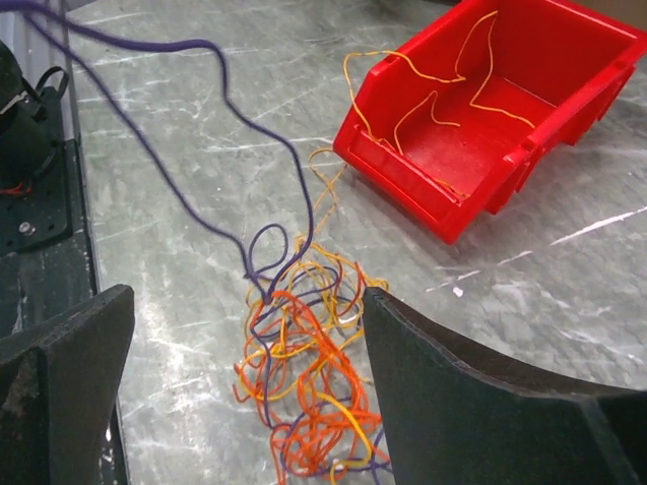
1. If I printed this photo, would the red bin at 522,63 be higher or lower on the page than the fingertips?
The red bin at 522,63 is higher in the photo.
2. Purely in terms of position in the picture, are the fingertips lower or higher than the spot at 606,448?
The fingertips are higher in the picture.
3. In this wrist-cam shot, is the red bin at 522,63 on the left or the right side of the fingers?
Pretty sure it's right.
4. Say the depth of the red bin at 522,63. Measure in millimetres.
It's 358 millimetres away.
